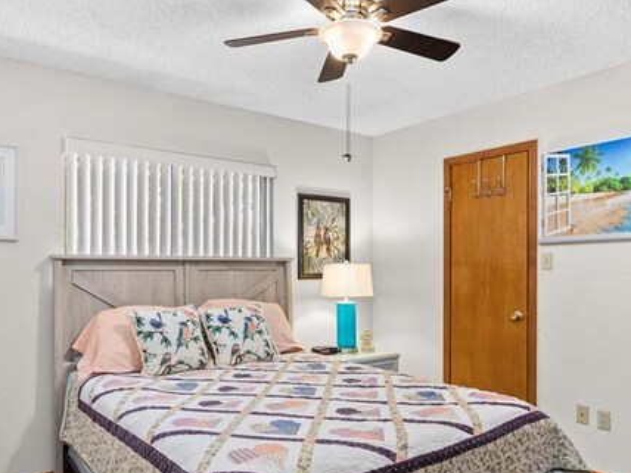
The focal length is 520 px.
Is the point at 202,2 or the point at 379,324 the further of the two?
the point at 379,324

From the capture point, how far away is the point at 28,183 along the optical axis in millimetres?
3098

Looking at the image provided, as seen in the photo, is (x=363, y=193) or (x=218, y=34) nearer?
(x=218, y=34)

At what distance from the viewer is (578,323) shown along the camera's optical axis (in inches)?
133

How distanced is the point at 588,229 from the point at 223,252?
2513mm

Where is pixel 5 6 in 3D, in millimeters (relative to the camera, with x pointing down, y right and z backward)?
(-1087, -1472, -2477)

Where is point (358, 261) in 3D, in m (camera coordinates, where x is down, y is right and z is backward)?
(0.24, 0.40, -4.82)

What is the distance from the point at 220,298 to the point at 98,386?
1.28 metres

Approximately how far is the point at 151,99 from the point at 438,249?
251cm

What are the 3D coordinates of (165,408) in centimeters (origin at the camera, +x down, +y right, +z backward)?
(72, -62, -210)

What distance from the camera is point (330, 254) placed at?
4605 mm

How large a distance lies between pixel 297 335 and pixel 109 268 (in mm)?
1692

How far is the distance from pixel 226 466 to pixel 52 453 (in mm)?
2130

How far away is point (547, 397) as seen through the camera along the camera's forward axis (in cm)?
351

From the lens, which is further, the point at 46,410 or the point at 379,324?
the point at 379,324

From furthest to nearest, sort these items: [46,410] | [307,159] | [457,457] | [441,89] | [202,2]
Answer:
1. [307,159]
2. [441,89]
3. [46,410]
4. [202,2]
5. [457,457]

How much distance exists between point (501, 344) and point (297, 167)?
2142 mm

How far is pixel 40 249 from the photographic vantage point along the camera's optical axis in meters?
3.11

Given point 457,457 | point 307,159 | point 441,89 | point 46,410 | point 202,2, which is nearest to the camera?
point 457,457

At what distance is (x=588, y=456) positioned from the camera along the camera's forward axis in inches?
129

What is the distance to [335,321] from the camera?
459 centimetres

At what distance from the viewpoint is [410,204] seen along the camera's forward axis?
458cm

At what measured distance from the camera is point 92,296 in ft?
10.4
